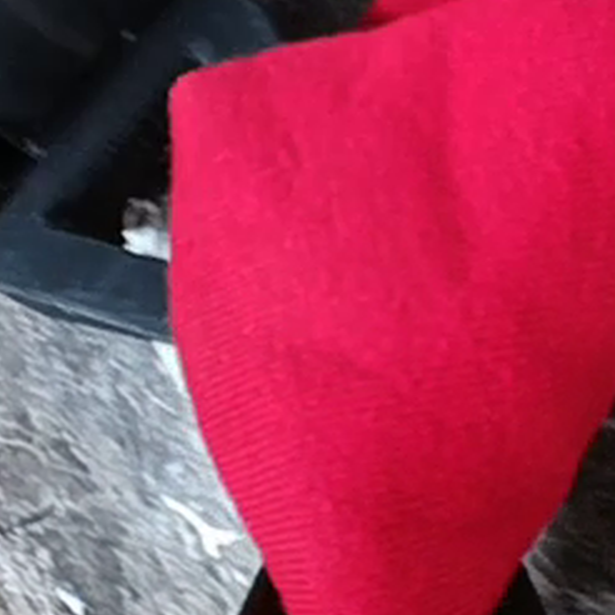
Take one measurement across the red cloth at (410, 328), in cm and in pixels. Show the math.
True size ≈ 4.1 cm
Opposite edges: (172, 242), (612, 402)
Size in pixels = √((612 − 172)² + (402 − 242)²) = 468 px
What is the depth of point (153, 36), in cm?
14.0
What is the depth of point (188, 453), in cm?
15.0
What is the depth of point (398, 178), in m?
0.068
